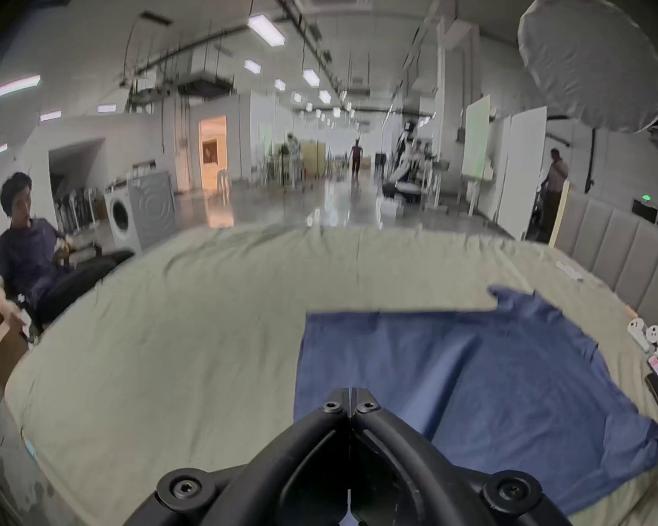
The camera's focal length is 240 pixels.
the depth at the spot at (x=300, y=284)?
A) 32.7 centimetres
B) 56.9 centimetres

B

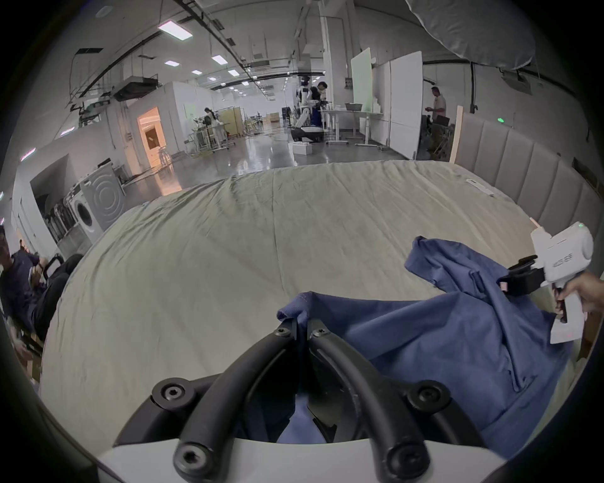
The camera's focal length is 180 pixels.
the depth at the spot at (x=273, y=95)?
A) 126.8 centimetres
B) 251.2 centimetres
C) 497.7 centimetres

C

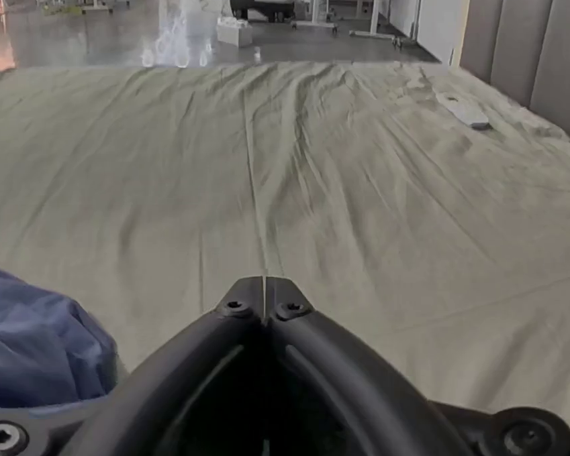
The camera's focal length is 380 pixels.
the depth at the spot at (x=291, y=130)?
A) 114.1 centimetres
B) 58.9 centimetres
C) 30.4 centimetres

B

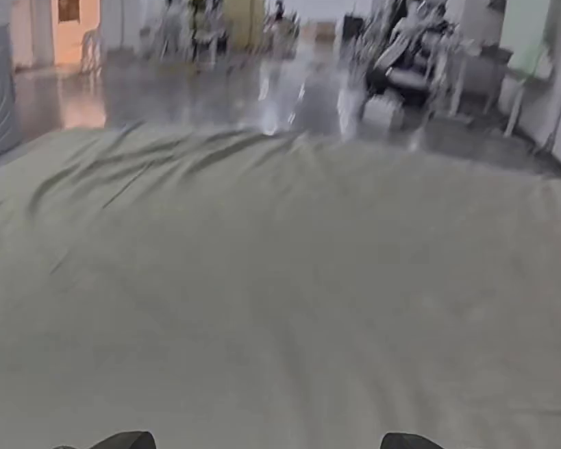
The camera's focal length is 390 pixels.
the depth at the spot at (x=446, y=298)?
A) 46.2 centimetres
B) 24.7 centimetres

A

